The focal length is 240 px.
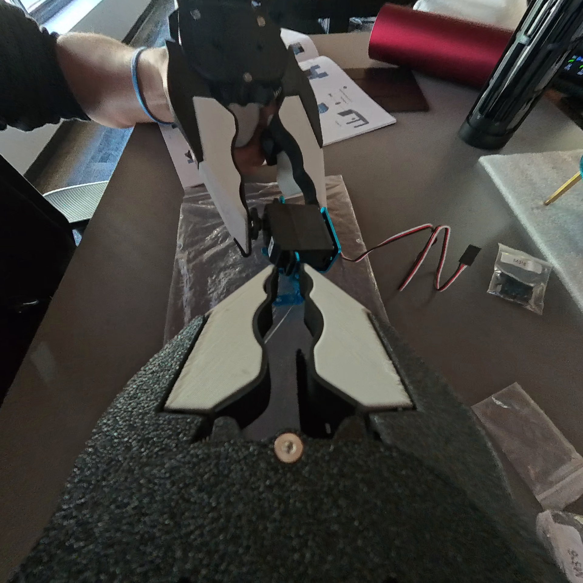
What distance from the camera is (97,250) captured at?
23.2 cm

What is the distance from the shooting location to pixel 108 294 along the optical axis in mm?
209

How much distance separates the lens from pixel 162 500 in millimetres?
44

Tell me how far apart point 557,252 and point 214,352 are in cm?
29.8

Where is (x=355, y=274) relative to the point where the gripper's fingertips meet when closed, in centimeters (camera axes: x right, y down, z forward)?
(5.7, 0.1, 6.1)

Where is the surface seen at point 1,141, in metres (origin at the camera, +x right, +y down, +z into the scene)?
(-1.542, -0.799, 1.299)

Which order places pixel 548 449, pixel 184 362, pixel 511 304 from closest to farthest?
pixel 184 362
pixel 548 449
pixel 511 304

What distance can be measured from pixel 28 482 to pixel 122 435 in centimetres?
17.1

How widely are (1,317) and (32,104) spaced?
0.747ft

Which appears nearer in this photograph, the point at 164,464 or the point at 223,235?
the point at 164,464

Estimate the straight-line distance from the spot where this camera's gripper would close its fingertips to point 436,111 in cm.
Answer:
35.6

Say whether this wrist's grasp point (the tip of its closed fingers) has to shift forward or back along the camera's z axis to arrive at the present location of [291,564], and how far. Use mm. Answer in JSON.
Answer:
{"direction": "back", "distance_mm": 114}

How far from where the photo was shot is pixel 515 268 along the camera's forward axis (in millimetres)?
209

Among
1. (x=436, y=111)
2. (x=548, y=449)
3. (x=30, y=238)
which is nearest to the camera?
(x=548, y=449)

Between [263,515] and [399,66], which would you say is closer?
[263,515]

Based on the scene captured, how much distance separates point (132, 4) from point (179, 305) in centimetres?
393.3

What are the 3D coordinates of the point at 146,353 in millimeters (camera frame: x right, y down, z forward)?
(-110, 47, 184)

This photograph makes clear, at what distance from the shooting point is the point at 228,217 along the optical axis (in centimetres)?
16.4

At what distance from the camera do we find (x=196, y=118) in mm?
153

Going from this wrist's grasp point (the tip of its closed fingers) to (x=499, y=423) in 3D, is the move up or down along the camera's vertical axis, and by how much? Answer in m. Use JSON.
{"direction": "down", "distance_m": 0.100}

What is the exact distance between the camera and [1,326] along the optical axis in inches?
8.92

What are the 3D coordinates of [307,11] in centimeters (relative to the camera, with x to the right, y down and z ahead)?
(4.7, -84.8, 74.0)

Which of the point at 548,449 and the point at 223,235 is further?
the point at 223,235

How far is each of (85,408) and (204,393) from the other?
16.3cm

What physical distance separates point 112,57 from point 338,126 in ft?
0.856

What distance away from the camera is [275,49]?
0.556 feet

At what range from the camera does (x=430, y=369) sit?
0.240ft
